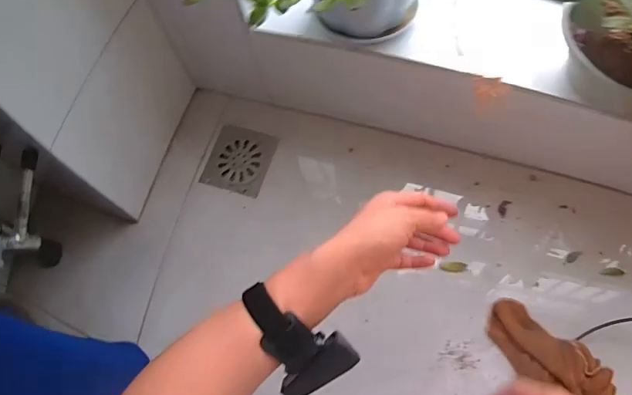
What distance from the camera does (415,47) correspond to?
57.0 centimetres

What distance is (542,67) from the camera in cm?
54.7

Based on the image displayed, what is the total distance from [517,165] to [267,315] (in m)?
0.460

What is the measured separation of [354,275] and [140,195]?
476 mm

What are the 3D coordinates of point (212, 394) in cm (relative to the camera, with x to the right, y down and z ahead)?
(-8.3, 14.1, 32.4)

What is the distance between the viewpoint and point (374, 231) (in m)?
0.377

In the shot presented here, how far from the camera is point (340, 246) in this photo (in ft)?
1.191

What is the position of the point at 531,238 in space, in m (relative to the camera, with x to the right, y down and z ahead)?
(0.302, 0.060, 0.623)

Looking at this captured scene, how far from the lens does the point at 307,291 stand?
0.353 m

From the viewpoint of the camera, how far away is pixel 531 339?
1.765 ft

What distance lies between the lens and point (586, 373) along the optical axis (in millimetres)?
497

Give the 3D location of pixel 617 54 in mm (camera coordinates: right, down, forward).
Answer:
(282, -141, 374)

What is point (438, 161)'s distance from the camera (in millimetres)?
670

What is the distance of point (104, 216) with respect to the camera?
2.346ft
